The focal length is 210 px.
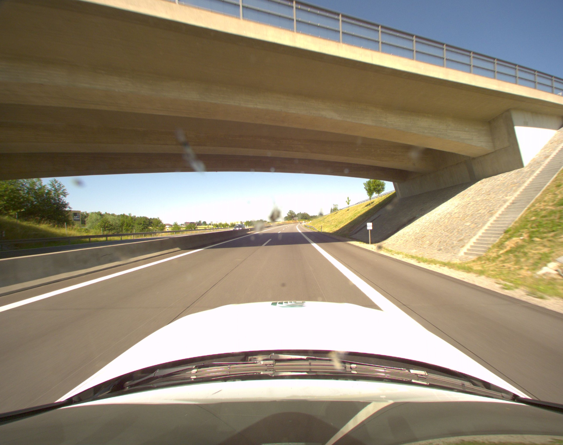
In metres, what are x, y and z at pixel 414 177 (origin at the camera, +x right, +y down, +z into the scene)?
(15.15, -5.09, 24.64)

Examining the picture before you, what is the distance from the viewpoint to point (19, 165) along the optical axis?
15056 millimetres

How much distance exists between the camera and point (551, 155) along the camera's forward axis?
1277 cm

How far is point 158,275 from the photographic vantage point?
20.9 feet

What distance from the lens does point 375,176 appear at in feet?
82.7

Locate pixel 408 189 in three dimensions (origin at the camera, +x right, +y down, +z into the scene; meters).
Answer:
(15.64, -3.98, 26.72)

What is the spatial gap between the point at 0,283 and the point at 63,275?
1.23 metres

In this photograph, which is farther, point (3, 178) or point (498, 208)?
point (3, 178)

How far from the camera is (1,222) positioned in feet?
64.7

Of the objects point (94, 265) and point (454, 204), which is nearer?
point (94, 265)

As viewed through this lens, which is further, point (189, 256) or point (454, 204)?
point (454, 204)

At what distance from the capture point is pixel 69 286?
5.29 metres

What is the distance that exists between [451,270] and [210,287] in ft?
23.5

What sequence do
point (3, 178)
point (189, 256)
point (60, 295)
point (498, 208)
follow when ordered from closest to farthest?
point (60, 295) → point (189, 256) → point (498, 208) → point (3, 178)

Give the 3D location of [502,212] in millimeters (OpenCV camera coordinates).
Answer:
(11457, -475, 11123)

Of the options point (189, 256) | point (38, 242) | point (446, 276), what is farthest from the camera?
point (38, 242)

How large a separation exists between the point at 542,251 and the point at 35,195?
41.3m

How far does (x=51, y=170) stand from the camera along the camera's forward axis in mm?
15623

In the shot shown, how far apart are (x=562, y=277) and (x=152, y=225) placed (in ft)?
292

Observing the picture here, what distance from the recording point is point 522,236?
890cm

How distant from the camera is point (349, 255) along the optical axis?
9688mm

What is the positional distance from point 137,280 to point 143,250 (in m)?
4.27

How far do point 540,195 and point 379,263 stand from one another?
33.0 feet
